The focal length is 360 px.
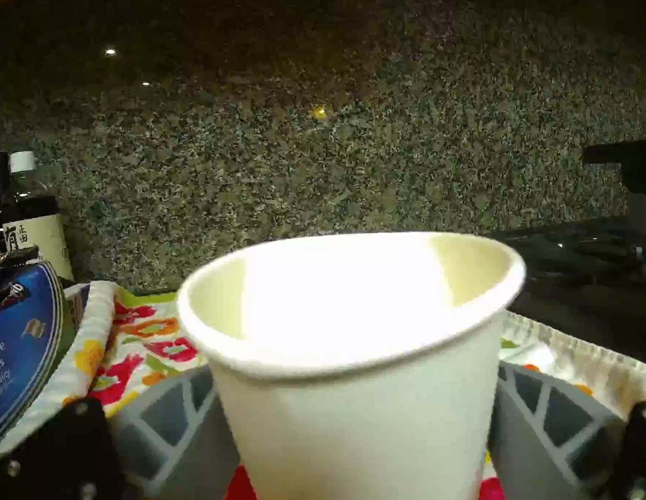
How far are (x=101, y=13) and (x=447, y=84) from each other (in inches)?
20.34

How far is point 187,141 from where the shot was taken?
1.597 ft

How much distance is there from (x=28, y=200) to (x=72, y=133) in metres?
0.134

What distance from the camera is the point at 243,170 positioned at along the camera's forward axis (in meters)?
0.506

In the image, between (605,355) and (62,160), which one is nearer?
(605,355)

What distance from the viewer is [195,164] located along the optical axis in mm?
493

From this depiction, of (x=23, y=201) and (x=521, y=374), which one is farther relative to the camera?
(x=23, y=201)

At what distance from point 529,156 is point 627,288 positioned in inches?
15.49

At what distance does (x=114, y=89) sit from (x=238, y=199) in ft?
0.729

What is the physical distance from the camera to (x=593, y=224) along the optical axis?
519mm

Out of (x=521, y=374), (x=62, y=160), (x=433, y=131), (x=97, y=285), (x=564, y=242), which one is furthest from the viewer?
(x=433, y=131)

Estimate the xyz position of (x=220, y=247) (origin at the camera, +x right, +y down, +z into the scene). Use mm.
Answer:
(-148, -4, 518)

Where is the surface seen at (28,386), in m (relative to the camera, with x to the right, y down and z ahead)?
(-0.196, 0.088, 0.210)

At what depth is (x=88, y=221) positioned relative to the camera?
479 millimetres

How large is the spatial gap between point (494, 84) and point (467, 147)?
12.1 cm

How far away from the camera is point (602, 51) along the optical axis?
57.9 centimetres

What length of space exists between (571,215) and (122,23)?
2.691 feet

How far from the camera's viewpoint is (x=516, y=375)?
0.281 feet

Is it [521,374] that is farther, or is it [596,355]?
[596,355]

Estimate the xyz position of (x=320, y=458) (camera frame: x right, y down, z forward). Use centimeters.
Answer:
(-0.1, 3.7, 6.1)

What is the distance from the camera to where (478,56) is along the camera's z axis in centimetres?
53.8

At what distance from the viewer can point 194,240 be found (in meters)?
0.510

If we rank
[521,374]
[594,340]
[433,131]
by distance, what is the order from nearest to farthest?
[521,374]
[594,340]
[433,131]
